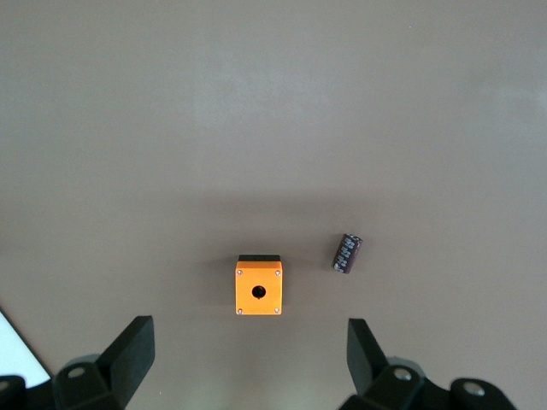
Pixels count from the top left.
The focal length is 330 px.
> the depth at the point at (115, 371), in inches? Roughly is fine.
5
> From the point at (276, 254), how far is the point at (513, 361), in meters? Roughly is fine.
0.50
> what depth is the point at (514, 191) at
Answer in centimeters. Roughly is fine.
56
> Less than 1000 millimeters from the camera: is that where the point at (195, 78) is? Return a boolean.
True
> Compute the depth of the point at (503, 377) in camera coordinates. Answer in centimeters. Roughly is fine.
63
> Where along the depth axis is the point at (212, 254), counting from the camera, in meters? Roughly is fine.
0.56
